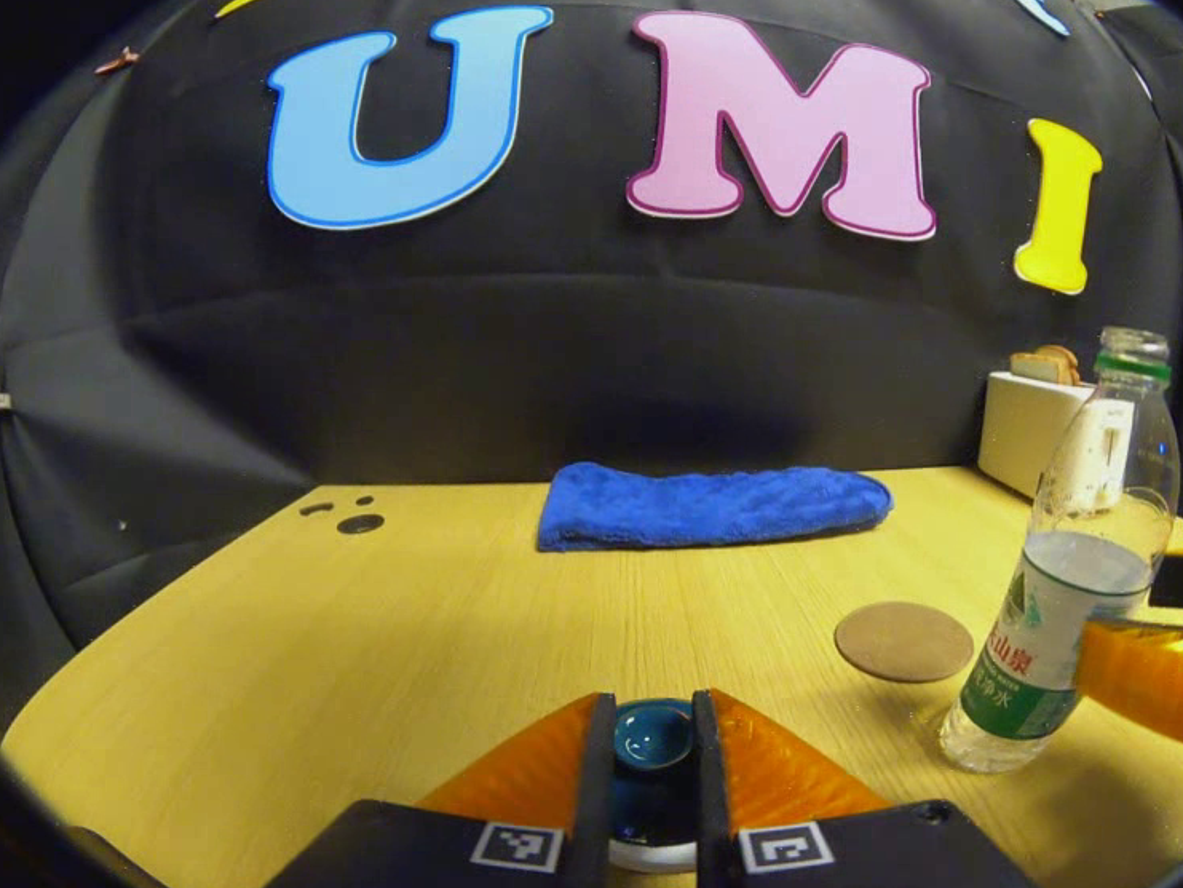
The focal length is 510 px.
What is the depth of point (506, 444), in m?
0.578
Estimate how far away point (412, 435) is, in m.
0.562
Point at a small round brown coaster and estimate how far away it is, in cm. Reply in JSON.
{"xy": [901, 641], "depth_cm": 28.7}
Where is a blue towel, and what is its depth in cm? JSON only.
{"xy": [610, 508], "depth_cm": 49.8}
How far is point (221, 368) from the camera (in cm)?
47.2
